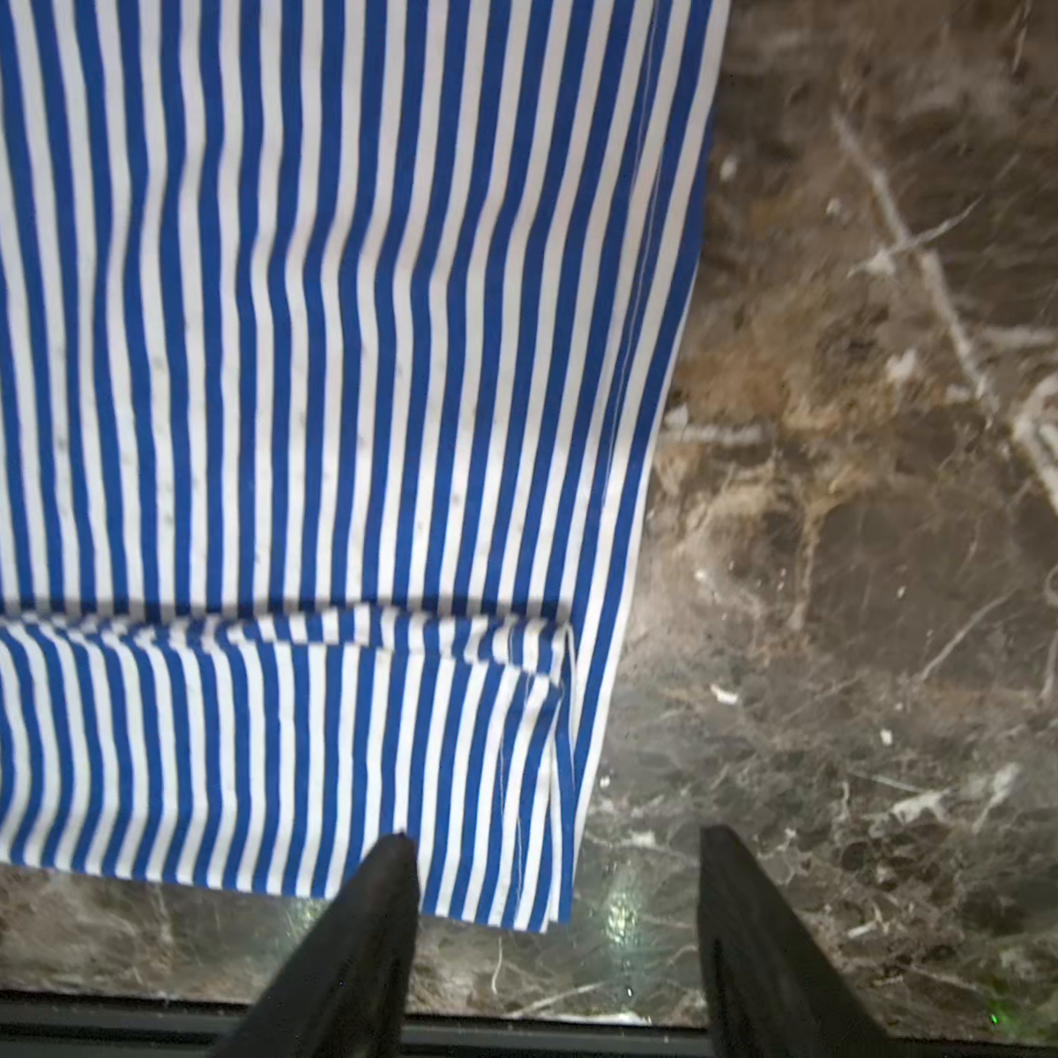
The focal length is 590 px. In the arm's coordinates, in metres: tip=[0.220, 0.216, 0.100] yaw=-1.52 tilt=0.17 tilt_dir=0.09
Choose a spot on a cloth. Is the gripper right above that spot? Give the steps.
Cloth: pixel (202, 306)
Spot straight below the gripper: (562, 614)
Error right in the image: about -0.096 m
Error up in the image: about 0.082 m
Image right, in the arm's axes = (cos(yaw), sin(yaw)) = (cos(-1.52), sin(-1.52)) = (0.051, -0.999)
Image up, in the arm's axes = (-sin(yaw), cos(yaw)) = (0.999, 0.051)
Move = error right * image right + error up * image up = -0.096 * (0.051, -0.999) + 0.082 * (0.999, 0.051) = (0.077, 0.100) m
New position = tip + move = (0.220, 0.216) + (0.077, 0.100) = (0.297, 0.316) m
Distance to move = sqrt(0.077^2 + 0.100^2) = 0.126 m
Lined up (within 0.02 m)? 0.126 >= 0.02, so no
